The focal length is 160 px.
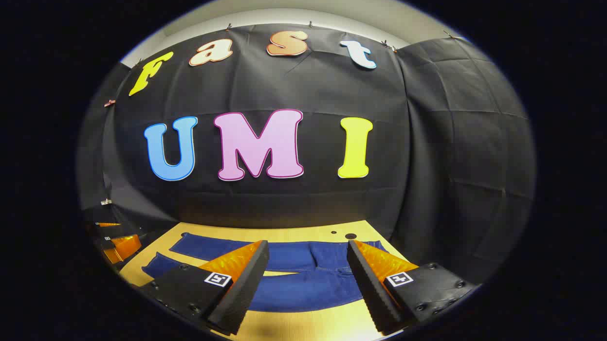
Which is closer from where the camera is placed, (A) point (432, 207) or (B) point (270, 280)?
(B) point (270, 280)

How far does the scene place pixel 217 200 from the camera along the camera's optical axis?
642 millimetres

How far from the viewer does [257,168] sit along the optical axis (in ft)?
2.046

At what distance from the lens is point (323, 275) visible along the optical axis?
15.68 inches

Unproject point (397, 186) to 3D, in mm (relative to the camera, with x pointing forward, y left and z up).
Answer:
(822, -569, -104)

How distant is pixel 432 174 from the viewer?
68.3cm

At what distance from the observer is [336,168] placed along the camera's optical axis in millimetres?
697

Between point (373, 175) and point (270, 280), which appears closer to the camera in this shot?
point (270, 280)

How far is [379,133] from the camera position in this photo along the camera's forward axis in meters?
0.715

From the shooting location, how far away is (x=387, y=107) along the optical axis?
70.4 centimetres

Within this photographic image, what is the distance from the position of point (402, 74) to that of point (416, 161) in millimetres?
678

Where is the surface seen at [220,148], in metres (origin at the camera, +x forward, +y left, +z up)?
(0.590, 0.352, 0.107)

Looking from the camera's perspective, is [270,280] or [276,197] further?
[276,197]

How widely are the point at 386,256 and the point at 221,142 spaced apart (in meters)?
0.662

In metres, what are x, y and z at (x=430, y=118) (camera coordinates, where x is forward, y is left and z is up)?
(0.641, -0.739, 0.348)

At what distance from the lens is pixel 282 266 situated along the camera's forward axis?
0.445 meters

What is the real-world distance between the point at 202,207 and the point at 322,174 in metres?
0.619

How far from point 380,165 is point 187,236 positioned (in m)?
1.080

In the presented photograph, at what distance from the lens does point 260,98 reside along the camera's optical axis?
575 mm

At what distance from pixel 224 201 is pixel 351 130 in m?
0.692

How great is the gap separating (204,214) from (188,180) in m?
0.216
